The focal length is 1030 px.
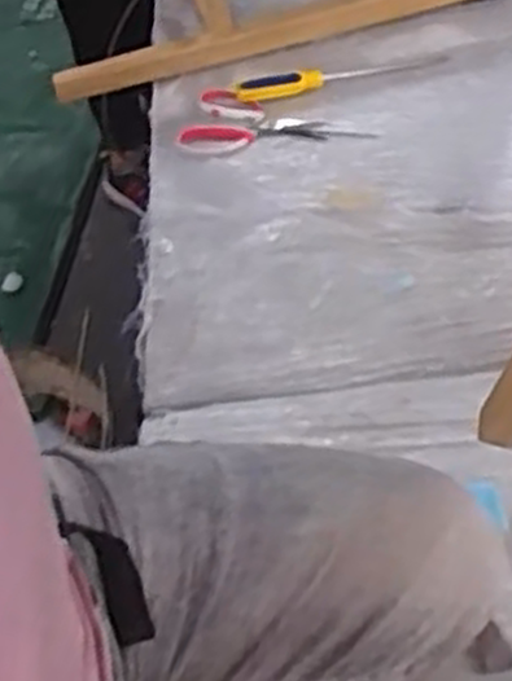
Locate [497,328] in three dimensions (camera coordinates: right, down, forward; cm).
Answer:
(23.5, -1.3, 100.2)

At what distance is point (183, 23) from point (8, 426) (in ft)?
3.672

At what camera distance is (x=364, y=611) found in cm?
69.6

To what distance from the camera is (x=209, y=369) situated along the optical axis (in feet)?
3.354

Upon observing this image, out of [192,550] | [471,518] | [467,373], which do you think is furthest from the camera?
[467,373]

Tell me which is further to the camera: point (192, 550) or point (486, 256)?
point (486, 256)

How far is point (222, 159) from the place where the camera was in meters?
1.210

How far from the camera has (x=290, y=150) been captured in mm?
1212

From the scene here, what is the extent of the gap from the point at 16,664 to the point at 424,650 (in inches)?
15.31

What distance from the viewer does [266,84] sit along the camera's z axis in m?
1.280

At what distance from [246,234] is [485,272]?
262mm

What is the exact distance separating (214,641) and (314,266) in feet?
1.605

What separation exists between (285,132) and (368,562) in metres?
0.665

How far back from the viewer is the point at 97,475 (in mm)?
668

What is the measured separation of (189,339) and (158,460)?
36.5cm

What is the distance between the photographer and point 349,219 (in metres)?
1.111

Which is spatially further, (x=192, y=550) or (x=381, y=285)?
(x=381, y=285)

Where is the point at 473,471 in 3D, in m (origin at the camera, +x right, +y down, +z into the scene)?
(0.189, 0.111, 0.909)

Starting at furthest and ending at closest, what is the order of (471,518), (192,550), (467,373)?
(467,373)
(471,518)
(192,550)

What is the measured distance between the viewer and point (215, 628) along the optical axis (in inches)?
26.27

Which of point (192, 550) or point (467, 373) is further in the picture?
point (467, 373)

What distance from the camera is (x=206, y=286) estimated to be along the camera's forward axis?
1.082 m

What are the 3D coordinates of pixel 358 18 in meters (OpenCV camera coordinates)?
(0.139, -0.437, 1.344)
